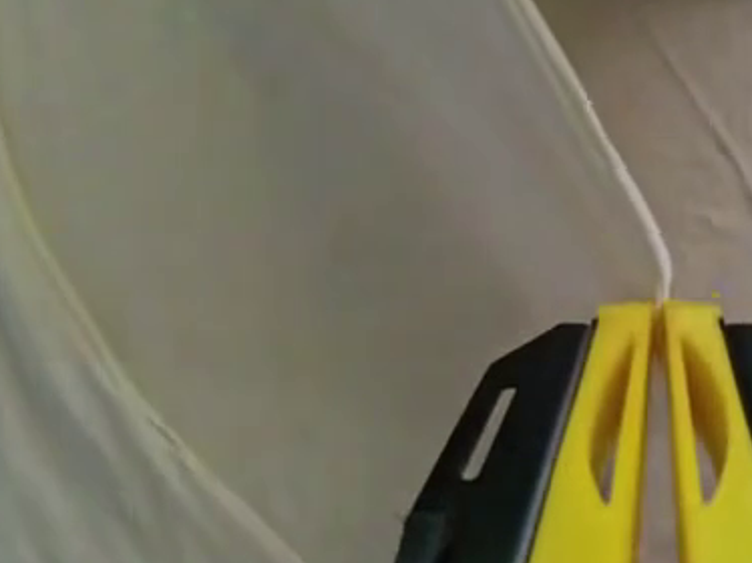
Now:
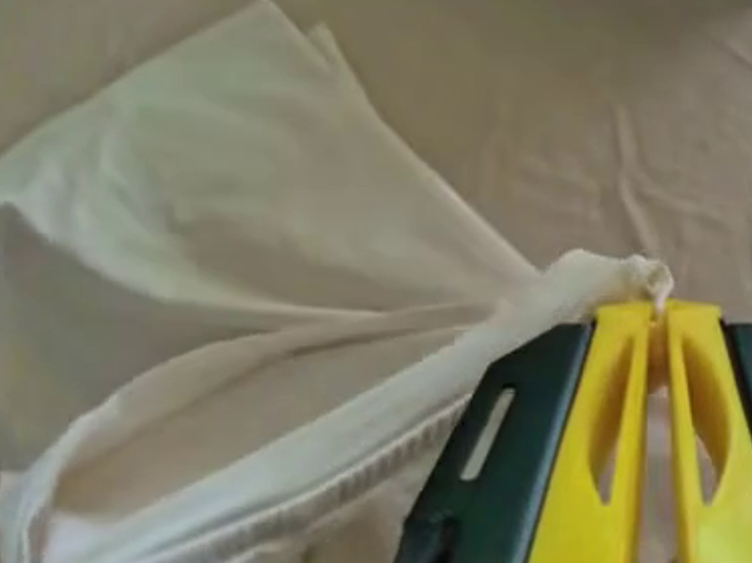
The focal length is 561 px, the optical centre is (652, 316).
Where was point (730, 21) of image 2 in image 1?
[669, 12]
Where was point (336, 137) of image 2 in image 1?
[207, 92]
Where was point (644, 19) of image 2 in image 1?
out of view
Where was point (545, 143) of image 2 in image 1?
[441, 139]
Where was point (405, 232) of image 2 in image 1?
[276, 232]
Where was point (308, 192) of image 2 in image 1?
[170, 163]
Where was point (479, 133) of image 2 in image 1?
[370, 113]
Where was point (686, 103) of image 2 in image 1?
[599, 110]
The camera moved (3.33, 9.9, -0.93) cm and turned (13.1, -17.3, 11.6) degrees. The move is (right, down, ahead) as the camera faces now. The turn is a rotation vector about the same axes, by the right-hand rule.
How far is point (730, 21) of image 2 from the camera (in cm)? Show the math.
In image 1: (669, 12)
Lens distortion: too large to triangulate
Depth: about 44.1 cm
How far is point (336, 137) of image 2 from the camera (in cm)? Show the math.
In image 1: (207, 92)
Lens distortion: too large to triangulate
Depth: about 31.7 cm
